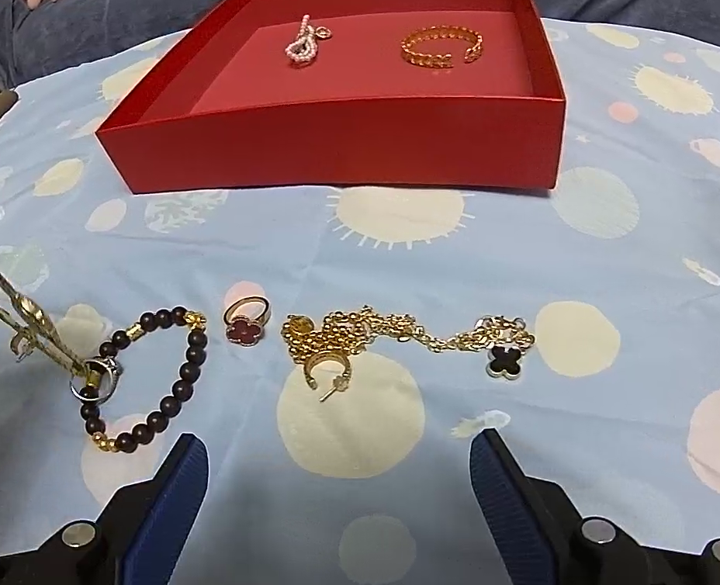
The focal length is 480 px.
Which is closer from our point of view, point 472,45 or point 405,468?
point 405,468

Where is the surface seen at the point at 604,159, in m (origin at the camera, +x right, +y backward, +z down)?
(0.131, -0.225, -0.072)

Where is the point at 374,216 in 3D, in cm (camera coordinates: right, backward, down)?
(0.7, -21.9, -3.5)

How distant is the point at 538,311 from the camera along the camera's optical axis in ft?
0.584

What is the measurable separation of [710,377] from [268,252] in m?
0.198

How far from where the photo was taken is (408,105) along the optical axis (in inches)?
7.40

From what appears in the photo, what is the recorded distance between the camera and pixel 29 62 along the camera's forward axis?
0.884 meters

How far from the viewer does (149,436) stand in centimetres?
16.6

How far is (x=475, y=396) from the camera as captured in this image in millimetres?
161

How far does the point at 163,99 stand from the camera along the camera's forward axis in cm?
28.1

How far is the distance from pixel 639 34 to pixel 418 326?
0.354 m

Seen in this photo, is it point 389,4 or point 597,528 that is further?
point 389,4

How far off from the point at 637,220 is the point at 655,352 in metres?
0.071

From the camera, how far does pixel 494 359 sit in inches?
6.61

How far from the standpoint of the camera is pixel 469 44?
0.310 meters

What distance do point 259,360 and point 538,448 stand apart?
0.356 ft

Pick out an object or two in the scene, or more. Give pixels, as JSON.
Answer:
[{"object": "hoop earring", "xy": [323, 368]}, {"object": "red clover ring", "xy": [244, 322]}, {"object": "gold chain", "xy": [373, 334]}, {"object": "dark bead bracelet", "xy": [160, 377]}, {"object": "band", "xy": [25, 310]}, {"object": "silver ring", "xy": [98, 377]}]

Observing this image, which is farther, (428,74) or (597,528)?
(428,74)
